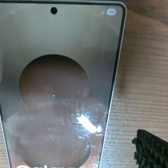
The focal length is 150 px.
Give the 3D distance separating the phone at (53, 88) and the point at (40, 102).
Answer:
approximately 0.014 m
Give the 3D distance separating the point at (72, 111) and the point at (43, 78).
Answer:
approximately 0.032 m
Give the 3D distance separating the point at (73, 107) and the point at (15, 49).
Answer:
approximately 0.053 m
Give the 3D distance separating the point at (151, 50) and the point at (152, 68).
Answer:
approximately 0.013 m
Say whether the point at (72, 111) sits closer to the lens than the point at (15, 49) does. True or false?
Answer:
false
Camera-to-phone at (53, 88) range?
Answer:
approximately 0.097 m
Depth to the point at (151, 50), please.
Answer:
approximately 0.107 m
